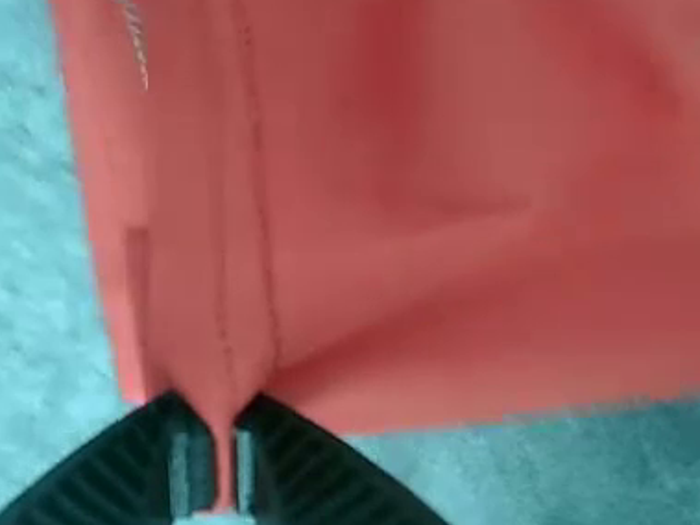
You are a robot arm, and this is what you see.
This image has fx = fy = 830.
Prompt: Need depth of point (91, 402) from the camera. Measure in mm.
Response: 192 mm or so.

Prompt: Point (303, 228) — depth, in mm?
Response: 169 mm or so.

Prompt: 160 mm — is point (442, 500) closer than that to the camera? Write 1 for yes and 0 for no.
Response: 0

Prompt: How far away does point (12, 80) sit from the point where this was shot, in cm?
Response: Depth: 15.9 cm.

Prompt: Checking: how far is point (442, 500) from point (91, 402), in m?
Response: Somewhere around 0.093 m.

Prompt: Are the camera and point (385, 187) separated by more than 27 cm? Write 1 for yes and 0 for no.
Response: 0

